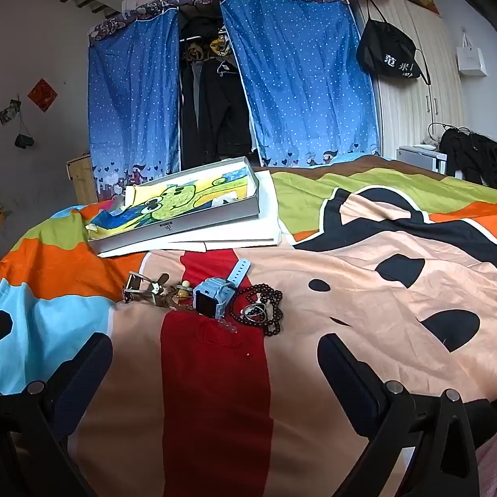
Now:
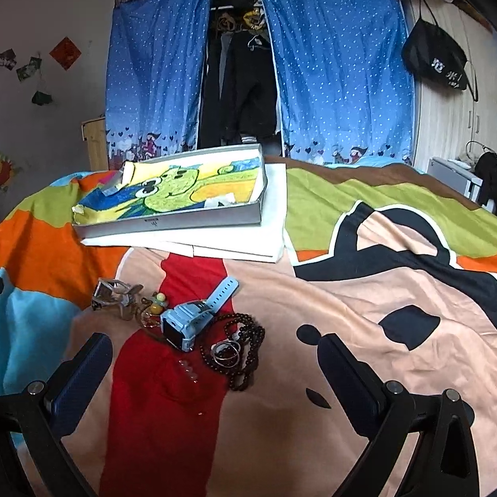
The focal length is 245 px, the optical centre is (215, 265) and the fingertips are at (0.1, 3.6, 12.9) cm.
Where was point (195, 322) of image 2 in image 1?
[224, 292]
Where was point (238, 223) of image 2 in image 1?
[240, 217]
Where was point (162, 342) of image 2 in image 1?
[196, 315]
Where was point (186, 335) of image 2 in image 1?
[219, 300]
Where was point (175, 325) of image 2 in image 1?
[208, 292]
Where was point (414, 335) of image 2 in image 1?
[406, 275]
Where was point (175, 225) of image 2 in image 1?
[185, 227]
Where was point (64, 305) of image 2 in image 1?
[98, 301]
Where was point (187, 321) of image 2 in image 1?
[218, 288]
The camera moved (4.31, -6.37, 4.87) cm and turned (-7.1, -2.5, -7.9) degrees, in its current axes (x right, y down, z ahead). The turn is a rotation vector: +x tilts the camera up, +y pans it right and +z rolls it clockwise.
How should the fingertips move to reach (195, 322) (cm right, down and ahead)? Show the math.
Match in image 1: (224, 292)
Lens distortion: small
Without the rotation = (224, 292) rotated by (7.1, 2.5, 7.9) degrees = (233, 263)
Parallax in y = 263 - 322 = -59 px
Pixels from centre = 263 - 265 = -2 px
Depth = (focal length * move down - pixels from centre * move ahead) / parallax = (245 * (-6.37) - (-2) * 4.87) / (-59) = (-1560.65 - (-9.74)) / (-59) = -1550.91 / (-59) = 26.3 cm
Right of the camera ~ -2.2 cm
Down from the camera ~ 6.3 cm
Offset = (right, down, depth) - fingertips = (-2.2, 6.3, 26.3) - (0.1, 3.6, 12.9) = (-2.3, 2.7, 13.4) cm
Between the fingers? no
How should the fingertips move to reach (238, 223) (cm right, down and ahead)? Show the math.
Match in image 1: (240, 217)
Lens distortion: small
Without the rotation = (240, 217) rotated by (7.1, 2.5, 7.9) degrees = (261, 189)
Parallax in y = 189 - 223 = -34 px
Pixels from centre = 189 - 265 = -76 px
Depth = (focal length * move down - pixels from centre * move ahead) / parallax = (245 * (-6.37) - (-76) * 4.87) / (-34) = (-1560.65 - (-370.12)) / (-34) = -1190.53 / (-34) = 35.0 cm
Right of the camera = (x - centre x) * depth / focal length = (238 - 215) * 35.0 / 245 = 3.3 cm
Down from the camera = (y - centre y) * depth / focal length = (223 - 265) * 35.0 / 245 = -6.0 cm
Offset = (right, down, depth) - fingertips = (3.3, -6.0, 35.0) - (0.1, 3.6, 12.9) = (3.2, -9.6, 22.1) cm
Between the fingers? no
